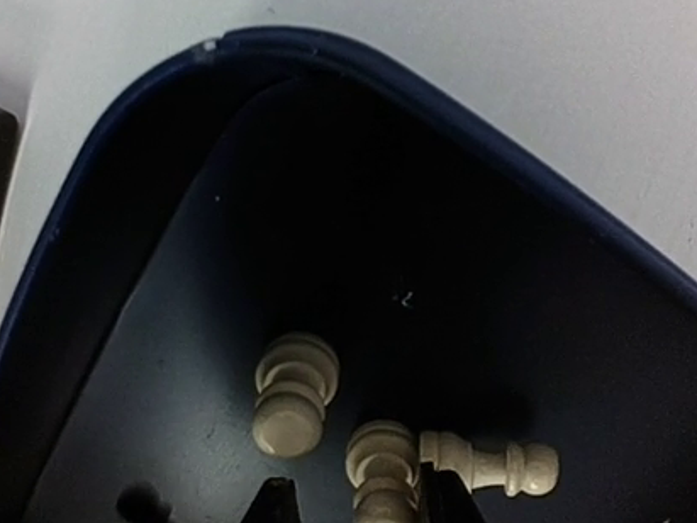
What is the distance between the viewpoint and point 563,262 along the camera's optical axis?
4.29 inches

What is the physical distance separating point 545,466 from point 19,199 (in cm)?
12.1

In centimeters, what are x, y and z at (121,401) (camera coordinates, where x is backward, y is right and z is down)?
(-12.0, -5.0, 3.1)

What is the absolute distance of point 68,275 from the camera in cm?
6.5

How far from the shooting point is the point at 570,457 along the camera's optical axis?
119 millimetres

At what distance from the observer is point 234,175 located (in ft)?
0.353

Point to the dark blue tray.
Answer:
[545, 206]

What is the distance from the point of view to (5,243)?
0.115m

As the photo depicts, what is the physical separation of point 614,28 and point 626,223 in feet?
0.128

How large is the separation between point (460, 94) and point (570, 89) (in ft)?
0.072

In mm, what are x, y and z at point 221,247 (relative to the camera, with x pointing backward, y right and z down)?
(-111, -25, -3)

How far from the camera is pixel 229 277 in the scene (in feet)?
0.368

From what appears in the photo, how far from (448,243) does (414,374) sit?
0.027 metres

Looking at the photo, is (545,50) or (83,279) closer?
(83,279)

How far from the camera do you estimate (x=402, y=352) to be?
0.115 m

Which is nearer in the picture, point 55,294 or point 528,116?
point 55,294

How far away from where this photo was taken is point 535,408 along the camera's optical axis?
0.382ft
